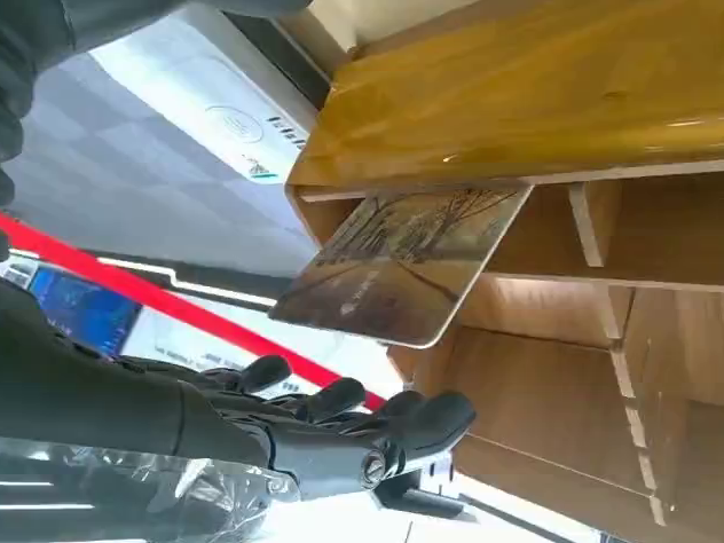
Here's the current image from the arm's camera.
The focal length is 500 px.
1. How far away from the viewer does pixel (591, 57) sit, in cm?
11.5 cm
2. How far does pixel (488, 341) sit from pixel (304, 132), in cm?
13.1 cm
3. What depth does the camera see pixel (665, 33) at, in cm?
10.6 cm
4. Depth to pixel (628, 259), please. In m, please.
0.121 m
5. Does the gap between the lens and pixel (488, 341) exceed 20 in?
nope
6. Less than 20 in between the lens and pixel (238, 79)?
yep
